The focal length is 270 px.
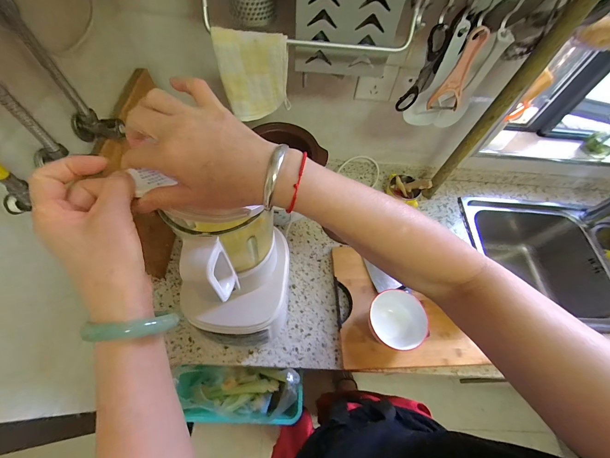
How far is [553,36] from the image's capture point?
468mm

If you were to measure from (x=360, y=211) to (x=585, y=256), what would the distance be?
0.99 m

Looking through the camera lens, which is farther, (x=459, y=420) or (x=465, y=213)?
(x=459, y=420)

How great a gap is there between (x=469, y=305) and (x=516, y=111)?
0.73 metres

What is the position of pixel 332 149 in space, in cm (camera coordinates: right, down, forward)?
(8.4, -24.0, 80.9)

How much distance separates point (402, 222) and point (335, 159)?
0.64 metres

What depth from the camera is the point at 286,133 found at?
0.65 metres

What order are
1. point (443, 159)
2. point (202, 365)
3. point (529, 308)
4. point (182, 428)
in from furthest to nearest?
point (443, 159), point (202, 365), point (182, 428), point (529, 308)

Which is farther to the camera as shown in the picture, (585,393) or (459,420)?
(459,420)

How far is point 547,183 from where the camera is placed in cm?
86.9

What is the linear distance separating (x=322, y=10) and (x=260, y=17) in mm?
111

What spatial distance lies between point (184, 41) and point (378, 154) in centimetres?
58.3

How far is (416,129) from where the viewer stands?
768mm

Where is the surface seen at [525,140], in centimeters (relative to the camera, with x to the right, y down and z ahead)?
(67.9, -27.2, 82.7)

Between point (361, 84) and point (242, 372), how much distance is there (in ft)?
2.45

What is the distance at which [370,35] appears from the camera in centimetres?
44.9

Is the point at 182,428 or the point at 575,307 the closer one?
the point at 182,428

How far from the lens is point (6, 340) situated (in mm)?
358

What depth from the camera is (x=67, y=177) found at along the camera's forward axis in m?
0.21

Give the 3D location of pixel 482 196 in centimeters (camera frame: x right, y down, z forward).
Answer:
(57.5, -10.4, 87.0)

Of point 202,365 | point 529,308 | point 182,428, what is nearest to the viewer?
point 529,308

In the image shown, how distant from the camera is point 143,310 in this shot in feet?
0.69

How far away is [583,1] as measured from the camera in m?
0.42
